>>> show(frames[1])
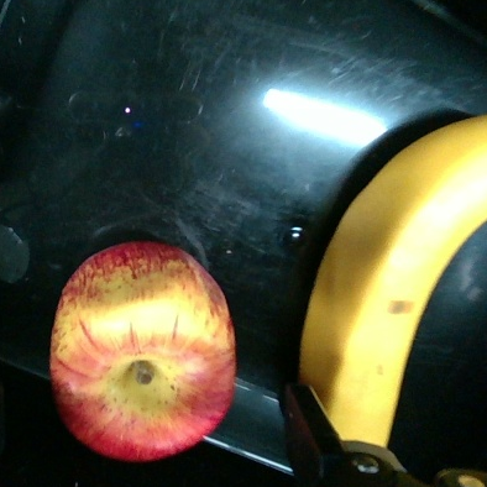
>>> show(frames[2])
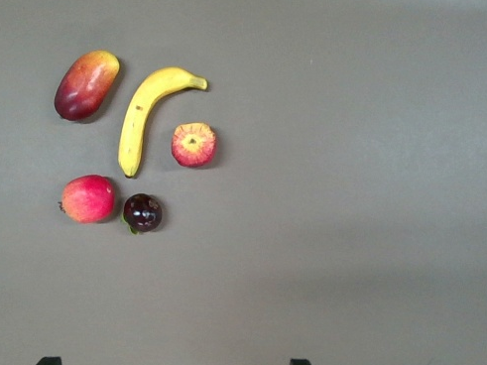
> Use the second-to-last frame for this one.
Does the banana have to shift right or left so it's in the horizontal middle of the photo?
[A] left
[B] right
[A]
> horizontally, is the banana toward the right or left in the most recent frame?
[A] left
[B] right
[A]
